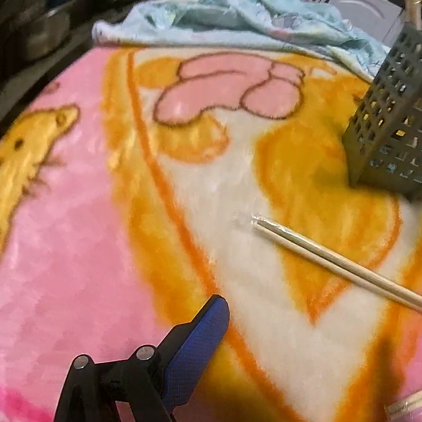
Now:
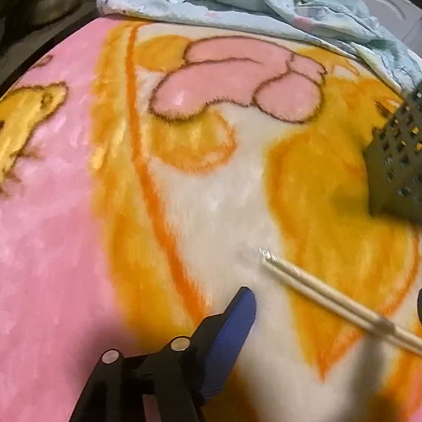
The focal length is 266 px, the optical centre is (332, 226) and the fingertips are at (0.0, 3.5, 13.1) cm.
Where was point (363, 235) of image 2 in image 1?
[344, 203]
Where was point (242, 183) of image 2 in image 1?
[236, 168]
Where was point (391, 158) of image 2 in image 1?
[362, 137]
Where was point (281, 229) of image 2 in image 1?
[270, 201]
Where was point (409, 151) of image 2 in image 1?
[375, 127]
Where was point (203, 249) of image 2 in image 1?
[207, 219]
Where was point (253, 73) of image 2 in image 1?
[239, 82]
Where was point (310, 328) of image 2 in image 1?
[299, 278]
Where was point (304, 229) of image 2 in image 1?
[289, 200]
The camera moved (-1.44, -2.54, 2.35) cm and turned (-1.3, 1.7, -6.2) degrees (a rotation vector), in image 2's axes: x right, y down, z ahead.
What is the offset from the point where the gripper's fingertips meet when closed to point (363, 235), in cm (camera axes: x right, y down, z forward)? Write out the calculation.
In image 1: (344, 203)
Lens distortion: small
Corrected for the turn = (344, 203) rotated by (1.3, -1.7, 6.2) degrees = (339, 198)
Disparity in y = 198 - 235 = -37 px
Pixels from centre = 198 - 226 = -28 px
Depth = (focal length × move down - pixels from centre × move ahead) / disparity = (266 × (-2.54) - (-28) × 2.35) / (-37) = (-675.64 - (-65.8)) / (-37) = -609.84 / (-37) = 16.5 cm
Right of the camera = (x - centre x) × depth / focal length = (363 - 332) × 16.5 / 266 = 1.9 cm
Down from the camera = (y - centre y) × depth / focal length = (235 - 226) × 16.5 / 266 = 0.6 cm
From the fingertips = (right, down, depth) - fingertips = (1.9, 0.6, 16.5) - (0.0, 3.5, 13.1) = (1.9, -2.9, 3.4) cm
Would closing now pinch that exact spot? no
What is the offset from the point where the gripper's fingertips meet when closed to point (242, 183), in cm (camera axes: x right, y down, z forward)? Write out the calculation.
In image 1: (236, 168)
Lens distortion: too large to triangulate
Depth ≈ 13.9 cm
Right of the camera ≈ -5.0 cm
Down from the camera ≈ -2.4 cm
From the fingertips = (right, down, depth) - fingertips = (-5.0, -2.4, 13.9) - (0.0, 3.5, 13.1) = (-5.0, -5.9, 0.8) cm
Would closing now pinch that exact spot? no
